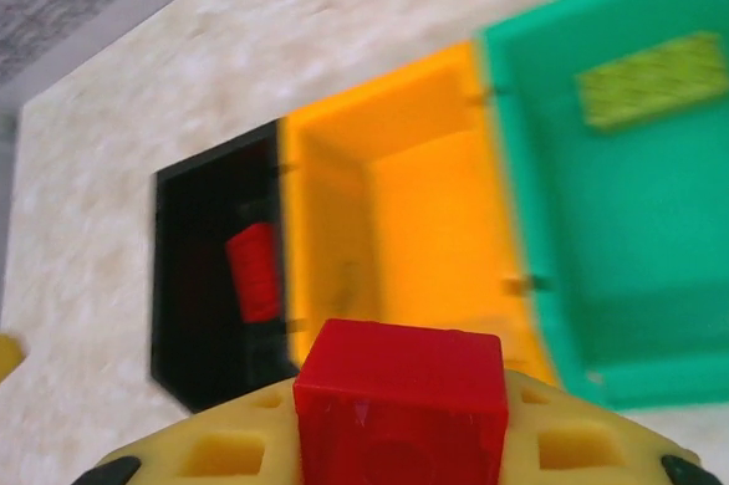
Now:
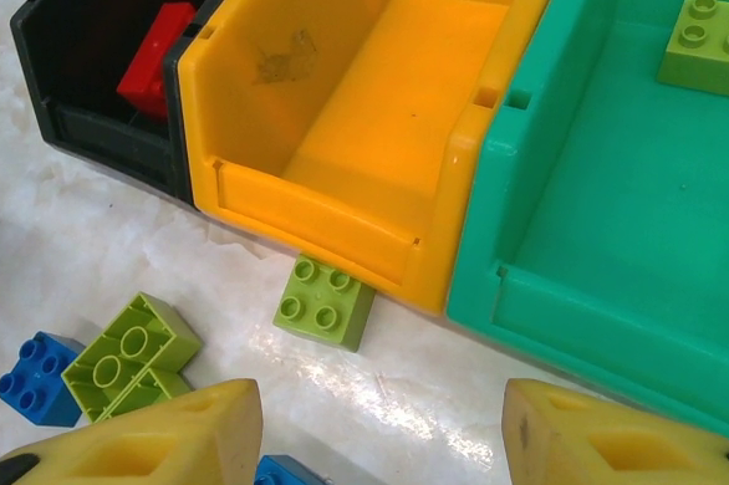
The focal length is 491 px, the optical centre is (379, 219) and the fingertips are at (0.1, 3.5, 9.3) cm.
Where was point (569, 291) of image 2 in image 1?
[646, 363]
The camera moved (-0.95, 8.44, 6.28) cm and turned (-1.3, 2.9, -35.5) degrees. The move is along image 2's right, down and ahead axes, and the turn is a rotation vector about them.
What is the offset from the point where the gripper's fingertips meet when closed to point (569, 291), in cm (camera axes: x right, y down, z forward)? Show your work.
Same point in image 1: (646, 363)
Lens distortion: small
Without the rotation = (646, 363) rotated by (1.3, -2.9, 35.5) degrees = (489, 466)
Shift in y = 466 - 291 = 175 px
Pixels from centre = 466 - 219 = 247 px
Depth = (focal length · move down - pixels from centre · move ahead) / shift = (491 · 8.44 - 247 · 6.28) / 175 = (4144.04 - 1551.16) / 175 = 2592.88 / 175 = 14.8 cm
Right of the camera = (x - centre x) · depth / focal length = (569 - 379) · 14.8 / 491 = 5.7 cm
Down from the camera = (y - centre y) · depth / focal length = (291 - 219) · 14.8 / 491 = 2.2 cm
Offset = (right, down, depth) - fingertips = (5.7, 2.2, 14.8) - (0.1, 3.5, 9.3) = (5.6, -1.3, 5.5) cm
Is that point where the fingertips would close? no
